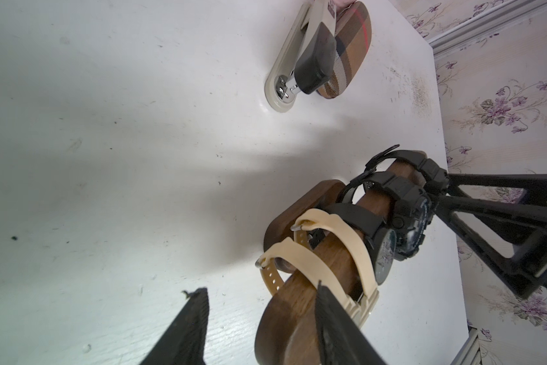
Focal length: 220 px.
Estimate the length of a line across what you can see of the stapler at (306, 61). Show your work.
Physical size ≈ 13.5 cm
Endpoints: (282, 112), (334, 3)
Apparent size = √((334 − 282)² + (112 − 3)²) = 121 px
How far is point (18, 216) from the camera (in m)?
0.116
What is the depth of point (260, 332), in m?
0.113
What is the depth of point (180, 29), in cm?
18.0
